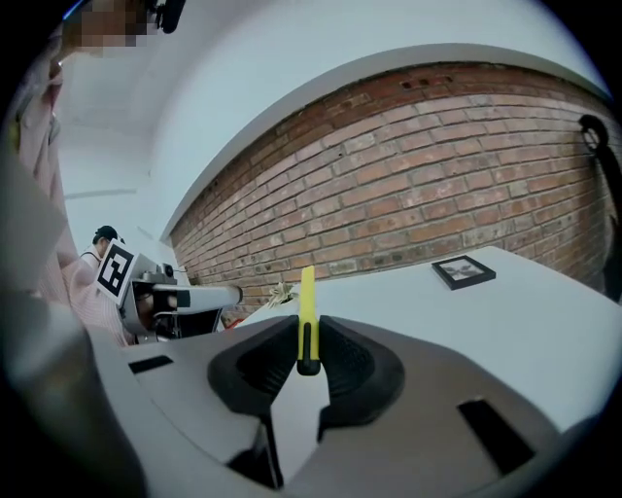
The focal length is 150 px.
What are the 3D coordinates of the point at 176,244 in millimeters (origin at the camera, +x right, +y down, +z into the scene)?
(-1503, -27, 1273)

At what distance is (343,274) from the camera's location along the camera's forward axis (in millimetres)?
545

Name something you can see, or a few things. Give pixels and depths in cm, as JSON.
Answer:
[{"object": "slim yellow utility knife", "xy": [306, 298], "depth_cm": 11.8}]

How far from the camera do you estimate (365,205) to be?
468mm

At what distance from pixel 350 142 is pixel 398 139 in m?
0.167

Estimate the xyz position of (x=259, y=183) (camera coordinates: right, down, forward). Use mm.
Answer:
(-253, -302, 639)

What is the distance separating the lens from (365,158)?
43.7cm

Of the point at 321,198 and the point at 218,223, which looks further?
the point at 218,223

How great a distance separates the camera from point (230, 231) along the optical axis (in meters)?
0.786

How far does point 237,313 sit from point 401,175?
120.0 cm

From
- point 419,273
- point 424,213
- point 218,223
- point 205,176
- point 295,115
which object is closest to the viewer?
point 419,273

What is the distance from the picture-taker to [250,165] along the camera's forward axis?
0.645 metres

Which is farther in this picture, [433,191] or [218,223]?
[218,223]

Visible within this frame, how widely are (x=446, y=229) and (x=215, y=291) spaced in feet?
1.952

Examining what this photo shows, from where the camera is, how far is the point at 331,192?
0.509 m

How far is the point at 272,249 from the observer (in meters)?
0.672

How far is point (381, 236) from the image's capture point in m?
0.464

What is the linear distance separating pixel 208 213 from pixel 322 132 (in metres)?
0.867
